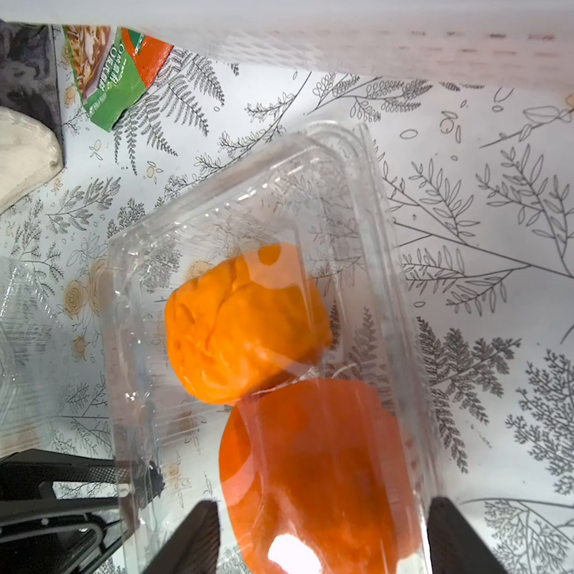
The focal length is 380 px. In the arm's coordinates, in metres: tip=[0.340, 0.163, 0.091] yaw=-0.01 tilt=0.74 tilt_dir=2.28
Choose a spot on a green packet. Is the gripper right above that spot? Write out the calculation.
Green packet: pixel (117, 60)
Going straight down, the gripper lands at: (359, 487)
Offset right in the image ≈ -0.206 m
Offset up in the image ≈ 0.225 m
Image right, in the arm's axes = (cos(yaw), sin(yaw)) = (cos(-0.01), sin(-0.01)) = (1.000, -0.010)
Image up, in the arm's axes = (-sin(yaw), cos(yaw)) = (0.010, 1.000)
Move = offset right × image right + offset up × image up = -0.206 × (1.000, -0.010) + 0.225 × (0.010, 1.000) = (-0.204, 0.227) m
Target = tip + move = (0.340, 0.163) + (-0.204, 0.227) = (0.136, 0.390) m
Distance to move = √((-0.204)² + 0.227²) = 0.305 m
Lined up (within 0.02 m)? 0.305 ≥ 0.02, so no
